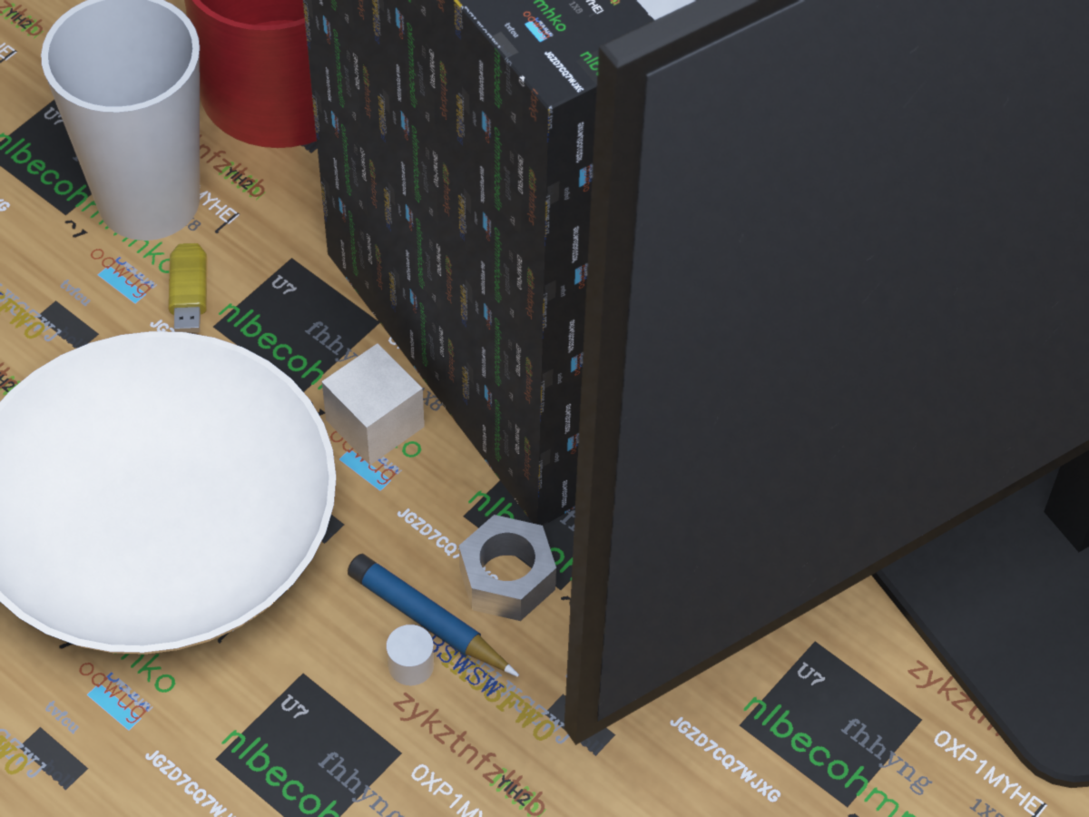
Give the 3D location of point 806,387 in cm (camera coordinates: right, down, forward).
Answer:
(8.4, -0.7, 78.8)

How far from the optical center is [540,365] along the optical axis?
1009 millimetres

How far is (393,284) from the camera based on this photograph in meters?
1.132

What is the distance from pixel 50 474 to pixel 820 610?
0.353 m

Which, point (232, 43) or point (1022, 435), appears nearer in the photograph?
point (1022, 435)

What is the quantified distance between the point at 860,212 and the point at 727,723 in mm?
400

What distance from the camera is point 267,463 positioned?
1.124m

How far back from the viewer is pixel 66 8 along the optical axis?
1.287 meters

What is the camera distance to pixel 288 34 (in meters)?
1.170

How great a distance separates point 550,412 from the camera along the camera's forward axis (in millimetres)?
1043

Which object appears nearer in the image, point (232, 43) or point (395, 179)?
point (395, 179)

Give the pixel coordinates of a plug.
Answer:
[188,287]

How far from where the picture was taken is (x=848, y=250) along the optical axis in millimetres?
733

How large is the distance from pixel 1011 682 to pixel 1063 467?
0.097 metres

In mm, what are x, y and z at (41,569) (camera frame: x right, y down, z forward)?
(-223, 71, 1093)

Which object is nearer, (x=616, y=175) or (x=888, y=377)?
(x=616, y=175)

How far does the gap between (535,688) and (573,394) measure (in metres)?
0.133

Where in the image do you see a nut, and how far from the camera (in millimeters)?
(507, 543), 1103 millimeters

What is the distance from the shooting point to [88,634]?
106.4cm
